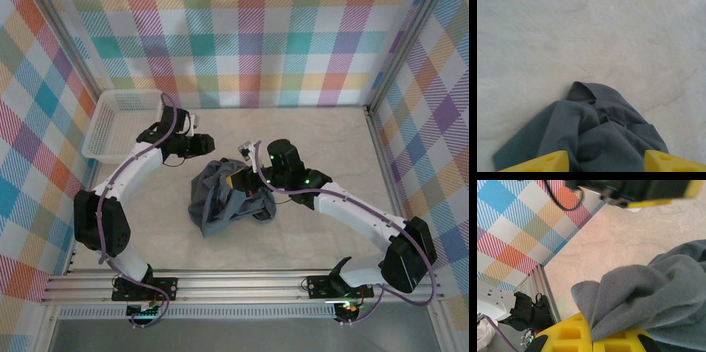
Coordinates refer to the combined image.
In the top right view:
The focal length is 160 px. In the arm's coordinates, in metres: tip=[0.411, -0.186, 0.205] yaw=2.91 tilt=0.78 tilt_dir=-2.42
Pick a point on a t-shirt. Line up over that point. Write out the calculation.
T-shirt: pixel (607, 138)
Where the gripper would land: (558, 141)
Error right in the picture ~ 0.062 m
Error up in the picture ~ 0.000 m
Picture right, in the arm's axes = (cos(yaw), sin(yaw)) = (cos(2.91), sin(2.91)) = (-0.973, 0.230)
Picture up, in the arm's axes = (-sin(yaw), cos(yaw)) = (-0.230, -0.973)
Move = error right * picture right + error up * picture up = 0.062 * (-0.973, 0.230) + 0.000 * (-0.230, -0.973) = (-0.060, 0.014) m
Target = tip + move = (0.411, -0.186) + (-0.060, 0.014) = (0.351, -0.172) m
Distance to move = sqrt((-0.060)**2 + 0.014**2) = 0.062 m
Already lined up (within 0.02 m)? 0.062 >= 0.02, so no
